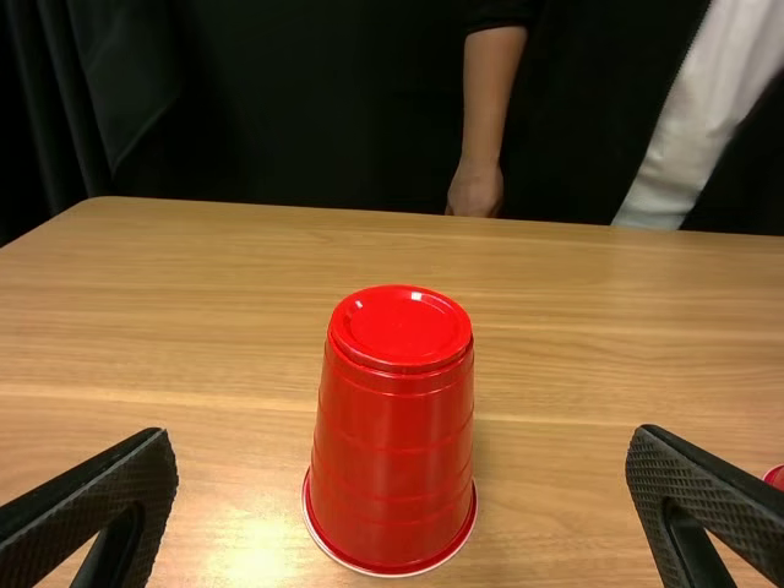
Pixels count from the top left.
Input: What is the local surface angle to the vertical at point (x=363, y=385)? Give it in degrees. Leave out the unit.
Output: 9
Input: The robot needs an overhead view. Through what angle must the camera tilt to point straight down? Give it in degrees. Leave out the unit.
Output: 59
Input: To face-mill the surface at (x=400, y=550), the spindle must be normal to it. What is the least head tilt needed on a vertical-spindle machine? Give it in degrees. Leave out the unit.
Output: 69
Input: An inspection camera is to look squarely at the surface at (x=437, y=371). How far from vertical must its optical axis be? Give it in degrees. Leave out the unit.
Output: 87
